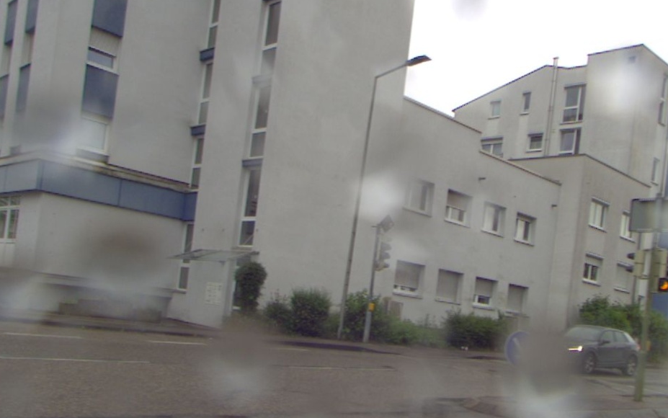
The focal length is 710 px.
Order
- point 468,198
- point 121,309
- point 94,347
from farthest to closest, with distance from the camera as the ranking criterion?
1. point 468,198
2. point 121,309
3. point 94,347

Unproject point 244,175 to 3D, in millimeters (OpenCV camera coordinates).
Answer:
(-3029, -1050, 24590)

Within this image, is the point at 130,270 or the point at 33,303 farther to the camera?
the point at 33,303

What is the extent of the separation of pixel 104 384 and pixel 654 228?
1140 cm

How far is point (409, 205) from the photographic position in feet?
94.7

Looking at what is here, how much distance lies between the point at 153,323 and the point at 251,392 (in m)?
12.0

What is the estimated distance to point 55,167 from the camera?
937 inches

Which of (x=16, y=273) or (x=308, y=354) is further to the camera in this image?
(x=16, y=273)

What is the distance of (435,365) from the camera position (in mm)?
18649

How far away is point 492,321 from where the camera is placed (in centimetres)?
2612

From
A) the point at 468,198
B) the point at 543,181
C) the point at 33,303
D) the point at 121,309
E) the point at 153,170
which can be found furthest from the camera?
the point at 543,181

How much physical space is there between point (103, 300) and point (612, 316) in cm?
2262

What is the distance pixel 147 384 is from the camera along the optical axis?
378 inches

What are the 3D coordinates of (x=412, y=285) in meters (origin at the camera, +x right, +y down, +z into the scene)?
(3.21, 3.00, 28.83)

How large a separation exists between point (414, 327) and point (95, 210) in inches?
459

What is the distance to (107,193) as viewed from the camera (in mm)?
24958

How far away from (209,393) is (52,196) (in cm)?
1635

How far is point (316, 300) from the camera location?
21595mm

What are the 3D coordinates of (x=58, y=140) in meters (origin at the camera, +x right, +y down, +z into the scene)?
(-9.07, -2.12, 24.03)

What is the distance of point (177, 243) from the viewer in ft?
88.1

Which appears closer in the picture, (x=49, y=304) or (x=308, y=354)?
(x=308, y=354)

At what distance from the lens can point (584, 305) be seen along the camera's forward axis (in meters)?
34.0

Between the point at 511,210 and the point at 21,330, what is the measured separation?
76.7 feet
